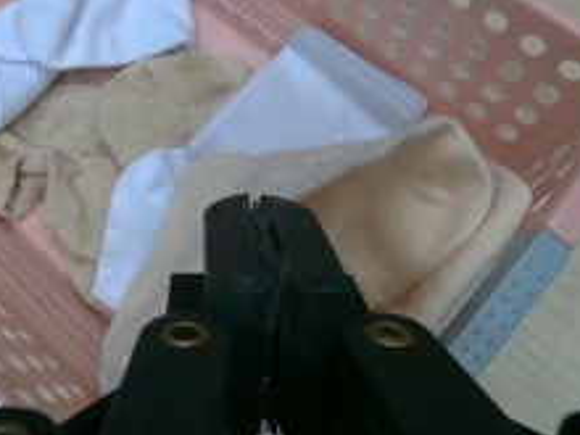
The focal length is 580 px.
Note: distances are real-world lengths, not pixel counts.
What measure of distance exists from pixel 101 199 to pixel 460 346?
0.499 ft

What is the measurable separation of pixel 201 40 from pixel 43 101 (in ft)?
0.269

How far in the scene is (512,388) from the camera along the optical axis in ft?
0.806

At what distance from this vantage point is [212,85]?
0.834 feet

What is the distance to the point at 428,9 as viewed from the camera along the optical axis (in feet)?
0.742

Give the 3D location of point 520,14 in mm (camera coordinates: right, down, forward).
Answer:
(76, -68, 203)

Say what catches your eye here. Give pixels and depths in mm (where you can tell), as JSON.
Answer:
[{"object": "ribbed white sock", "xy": [293, 101], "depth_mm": 256}, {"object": "knotted white sock", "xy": [83, 17], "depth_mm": 255}, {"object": "peach sock", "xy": [399, 201]}, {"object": "pink perforated basket", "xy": [438, 11], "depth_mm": 224}, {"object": "tan sock", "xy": [96, 141], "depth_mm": 250}]

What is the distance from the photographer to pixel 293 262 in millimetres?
84

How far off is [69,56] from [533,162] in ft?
0.658

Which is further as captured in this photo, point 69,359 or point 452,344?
point 69,359

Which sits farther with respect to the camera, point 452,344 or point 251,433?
point 452,344

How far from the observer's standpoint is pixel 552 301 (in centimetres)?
25.7

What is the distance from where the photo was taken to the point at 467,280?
0.173 metres

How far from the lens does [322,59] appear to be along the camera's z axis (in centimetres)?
26.5

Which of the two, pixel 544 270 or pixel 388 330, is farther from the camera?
pixel 544 270

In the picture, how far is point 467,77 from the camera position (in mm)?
242

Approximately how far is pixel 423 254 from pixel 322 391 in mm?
100

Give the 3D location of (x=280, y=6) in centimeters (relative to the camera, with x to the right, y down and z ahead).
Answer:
(-0.5, -10.4, 28.2)
